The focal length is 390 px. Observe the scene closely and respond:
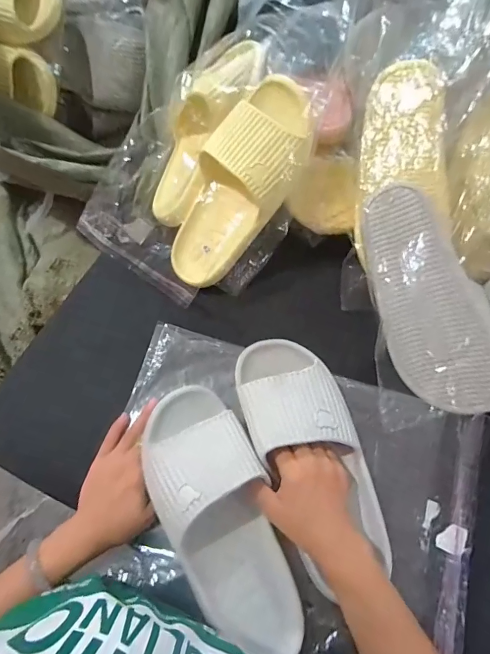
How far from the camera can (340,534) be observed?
1.191 feet

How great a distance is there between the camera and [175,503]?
0.36 m

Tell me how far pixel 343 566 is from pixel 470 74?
491 mm

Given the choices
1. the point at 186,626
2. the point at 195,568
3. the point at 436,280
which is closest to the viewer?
the point at 186,626

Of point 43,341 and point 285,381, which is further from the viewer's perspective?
point 43,341

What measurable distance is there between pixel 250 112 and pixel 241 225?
12.4cm

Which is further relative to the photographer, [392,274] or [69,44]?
[69,44]

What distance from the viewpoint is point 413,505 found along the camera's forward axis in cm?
42.2

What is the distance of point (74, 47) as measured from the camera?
555 millimetres

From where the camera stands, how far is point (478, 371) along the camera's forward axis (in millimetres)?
417

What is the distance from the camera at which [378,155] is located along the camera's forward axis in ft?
1.40

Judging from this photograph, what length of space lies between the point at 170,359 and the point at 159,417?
0.258 ft

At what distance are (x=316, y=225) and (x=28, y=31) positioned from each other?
461 mm

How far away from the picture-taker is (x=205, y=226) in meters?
0.48

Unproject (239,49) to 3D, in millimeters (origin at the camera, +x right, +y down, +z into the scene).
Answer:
(-7, -355, 500)

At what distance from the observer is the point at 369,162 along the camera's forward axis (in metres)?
0.43

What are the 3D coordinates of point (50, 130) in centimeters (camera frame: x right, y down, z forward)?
(-25.5, -25.8, 50.9)

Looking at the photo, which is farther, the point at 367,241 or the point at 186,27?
the point at 186,27

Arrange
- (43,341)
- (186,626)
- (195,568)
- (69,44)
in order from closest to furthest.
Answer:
1. (186,626)
2. (195,568)
3. (43,341)
4. (69,44)

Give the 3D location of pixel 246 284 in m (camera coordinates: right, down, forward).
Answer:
(0.002, -0.054, 0.498)

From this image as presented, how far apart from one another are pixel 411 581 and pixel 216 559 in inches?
7.80

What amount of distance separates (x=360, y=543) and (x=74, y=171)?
0.55 m

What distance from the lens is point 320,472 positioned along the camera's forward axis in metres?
0.38
